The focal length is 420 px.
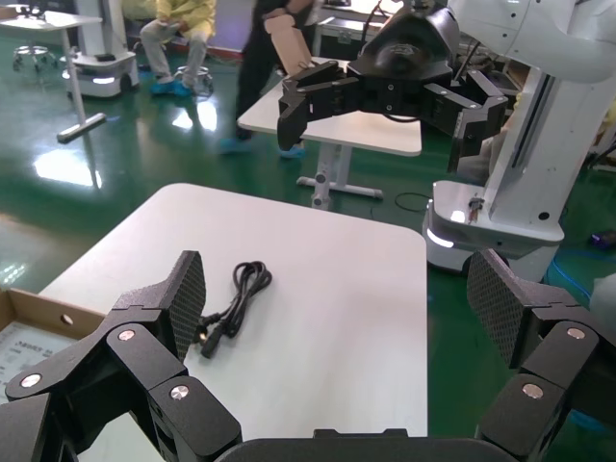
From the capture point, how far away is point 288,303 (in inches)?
26.55

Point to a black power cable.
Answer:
(241, 299)

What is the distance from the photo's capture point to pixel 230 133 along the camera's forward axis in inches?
125.40

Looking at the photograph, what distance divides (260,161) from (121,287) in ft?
7.244

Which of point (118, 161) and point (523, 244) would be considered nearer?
point (523, 244)

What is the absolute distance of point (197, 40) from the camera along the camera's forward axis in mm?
3559

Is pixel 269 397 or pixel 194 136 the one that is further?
pixel 194 136

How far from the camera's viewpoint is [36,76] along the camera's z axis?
12.323 ft

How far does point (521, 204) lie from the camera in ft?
5.985

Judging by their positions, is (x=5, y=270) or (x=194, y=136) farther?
(x=194, y=136)

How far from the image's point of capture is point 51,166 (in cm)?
245.4

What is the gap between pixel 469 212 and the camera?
1.938 meters

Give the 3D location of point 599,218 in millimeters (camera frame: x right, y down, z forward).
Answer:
(1887, -84, 2701)

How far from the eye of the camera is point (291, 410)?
1.682ft

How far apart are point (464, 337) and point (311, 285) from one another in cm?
124.0

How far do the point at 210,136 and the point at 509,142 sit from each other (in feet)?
6.855

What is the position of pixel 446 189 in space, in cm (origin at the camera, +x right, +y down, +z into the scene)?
(69.9, -21.2, 212.5)

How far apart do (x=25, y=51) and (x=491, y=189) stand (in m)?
4.442
